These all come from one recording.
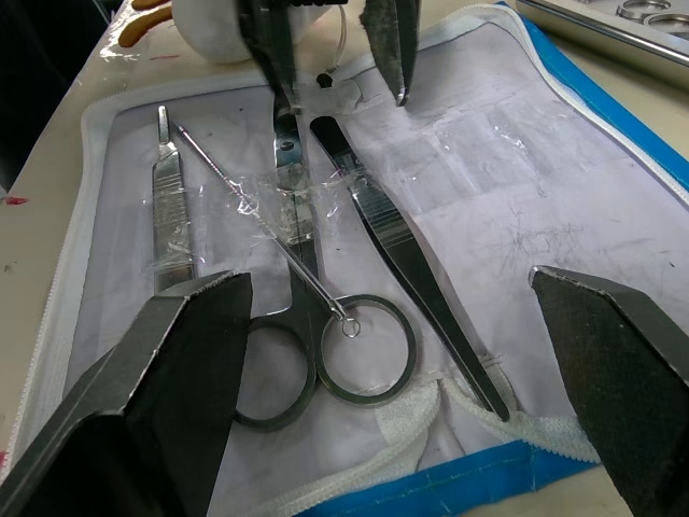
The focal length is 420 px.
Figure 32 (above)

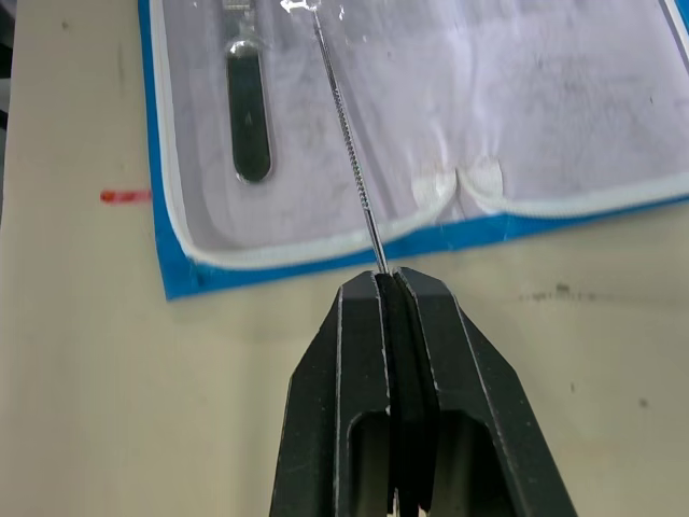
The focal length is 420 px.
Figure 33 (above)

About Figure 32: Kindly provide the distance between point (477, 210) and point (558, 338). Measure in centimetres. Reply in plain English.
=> The real-world distance between point (477, 210) and point (558, 338) is approximately 4.9 cm.
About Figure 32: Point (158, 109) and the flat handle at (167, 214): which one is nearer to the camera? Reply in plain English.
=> In the comparison between point (158, 109) and the flat handle at (167, 214), the closer to the camera is the flat handle at (167, 214).
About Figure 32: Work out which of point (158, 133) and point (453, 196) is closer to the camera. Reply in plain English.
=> Of point (158, 133) and point (453, 196), the lower depth value goes to point (453, 196).
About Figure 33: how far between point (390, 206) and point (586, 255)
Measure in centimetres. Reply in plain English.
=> Between point (390, 206) and point (586, 255), the distance is 6.2 cm.
